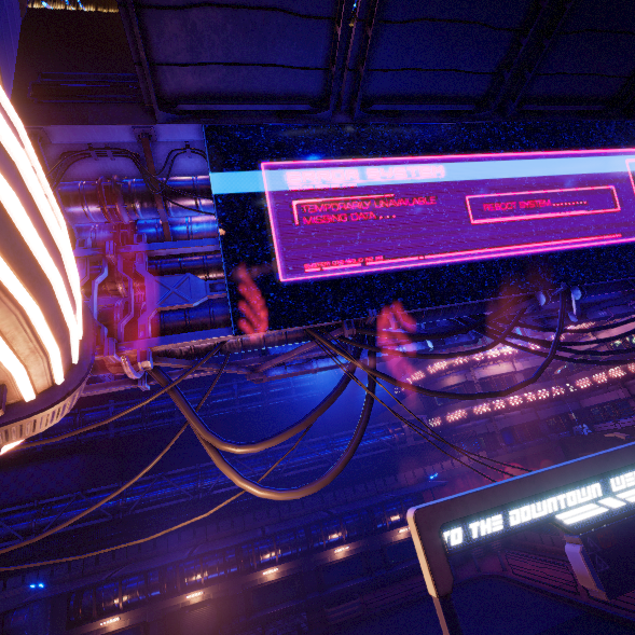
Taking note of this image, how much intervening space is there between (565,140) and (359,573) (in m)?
28.1

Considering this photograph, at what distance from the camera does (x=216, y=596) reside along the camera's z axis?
22243mm

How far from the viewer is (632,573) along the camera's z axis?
4.80 metres

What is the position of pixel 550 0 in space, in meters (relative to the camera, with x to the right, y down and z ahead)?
(4.64, -6.32, 7.06)

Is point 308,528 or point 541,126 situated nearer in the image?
point 541,126

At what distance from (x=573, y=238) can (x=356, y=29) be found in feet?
22.8

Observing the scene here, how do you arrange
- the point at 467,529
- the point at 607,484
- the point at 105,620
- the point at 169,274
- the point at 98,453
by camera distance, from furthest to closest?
the point at 98,453 → the point at 105,620 → the point at 169,274 → the point at 607,484 → the point at 467,529

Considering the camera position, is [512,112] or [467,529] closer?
[467,529]

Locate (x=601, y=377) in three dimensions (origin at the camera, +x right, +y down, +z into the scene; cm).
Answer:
(2475, 531, 3022)

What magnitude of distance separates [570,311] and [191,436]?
120ft

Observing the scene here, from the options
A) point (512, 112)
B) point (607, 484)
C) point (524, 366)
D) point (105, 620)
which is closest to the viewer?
point (607, 484)

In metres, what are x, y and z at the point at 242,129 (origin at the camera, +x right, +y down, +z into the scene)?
(-1.57, -3.88, 7.22)

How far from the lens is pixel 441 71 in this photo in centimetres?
808

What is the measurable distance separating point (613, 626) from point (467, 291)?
16831mm

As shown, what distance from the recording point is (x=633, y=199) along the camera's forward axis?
9.37 meters

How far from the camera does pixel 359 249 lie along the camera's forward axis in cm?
738

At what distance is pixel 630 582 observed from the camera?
4.74 metres

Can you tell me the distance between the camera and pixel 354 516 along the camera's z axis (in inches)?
1019

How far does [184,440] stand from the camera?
1452 inches

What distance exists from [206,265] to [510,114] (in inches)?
338

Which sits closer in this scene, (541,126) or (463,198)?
(463,198)

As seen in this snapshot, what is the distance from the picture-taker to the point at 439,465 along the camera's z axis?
28296mm

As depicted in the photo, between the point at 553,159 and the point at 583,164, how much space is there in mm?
946
